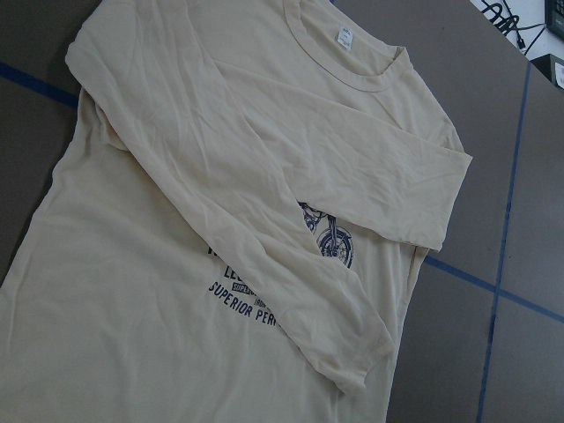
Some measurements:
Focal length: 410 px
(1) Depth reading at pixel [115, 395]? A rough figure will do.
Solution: ~32 centimeters
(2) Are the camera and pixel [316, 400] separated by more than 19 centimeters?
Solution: yep
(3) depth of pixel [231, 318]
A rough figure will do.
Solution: ~37 centimeters
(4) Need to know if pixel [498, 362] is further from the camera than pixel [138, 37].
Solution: yep
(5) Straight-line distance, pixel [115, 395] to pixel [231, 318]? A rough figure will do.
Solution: ~11 centimeters
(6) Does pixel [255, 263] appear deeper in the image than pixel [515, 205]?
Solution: nope
